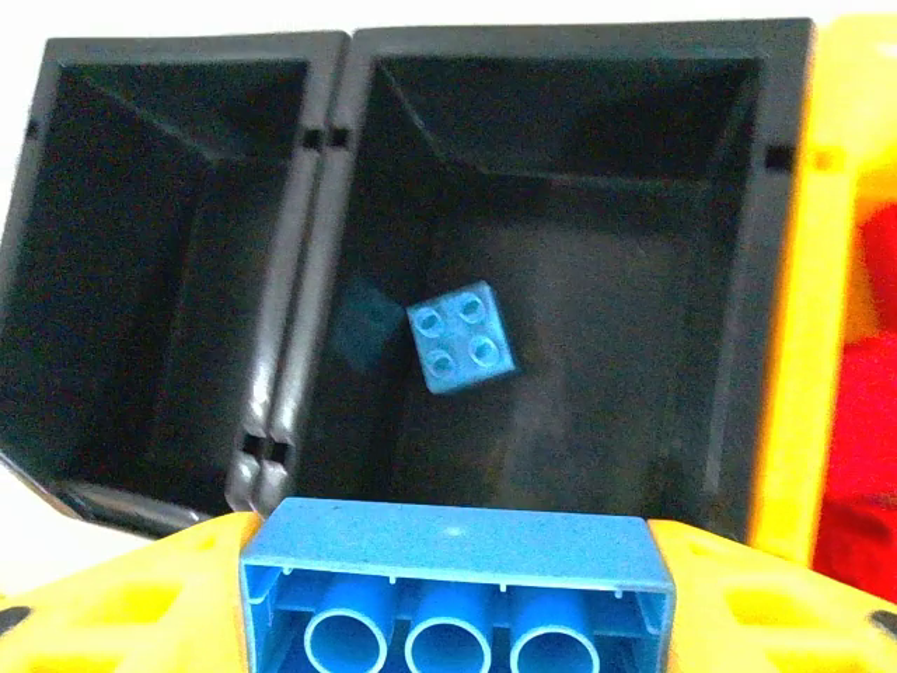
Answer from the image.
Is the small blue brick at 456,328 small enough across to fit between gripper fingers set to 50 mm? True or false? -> true
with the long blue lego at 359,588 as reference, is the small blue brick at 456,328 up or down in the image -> up
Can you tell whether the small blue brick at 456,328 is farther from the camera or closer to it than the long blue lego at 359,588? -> farther
